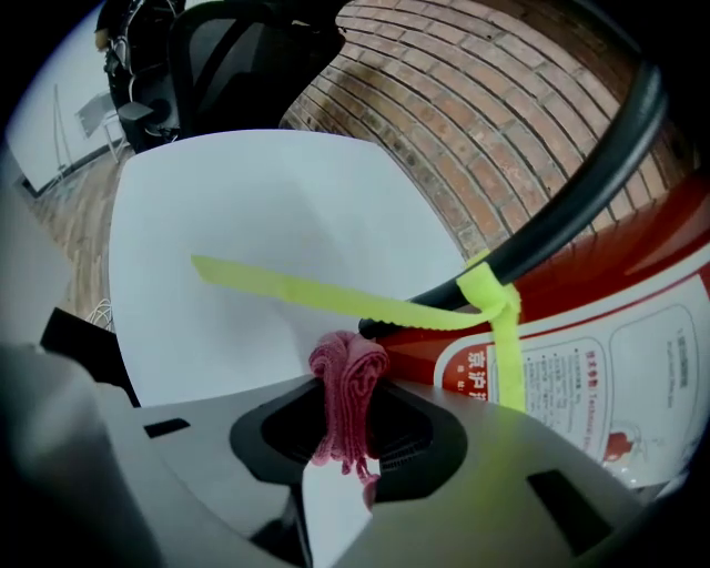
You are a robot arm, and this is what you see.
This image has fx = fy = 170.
Of the worktop at x=244, y=210 and the bunched dark-pink cloth at x=345, y=373, nearest the camera position is the bunched dark-pink cloth.
Of the point at x=335, y=217 and the point at x=280, y=378, nearest the camera position is the point at x=280, y=378.
Of the point at x=331, y=364 and the point at x=376, y=226, nearest the camera position is the point at x=331, y=364.
Of the point at x=269, y=352 and the point at x=473, y=213, nearest the camera position is the point at x=269, y=352.
From the look of it, the point at x=232, y=170 is 17.4 centimeters from the camera.
Between the worktop at x=244, y=210 and the bunched dark-pink cloth at x=345, y=373, the distance is 20.3 centimeters.
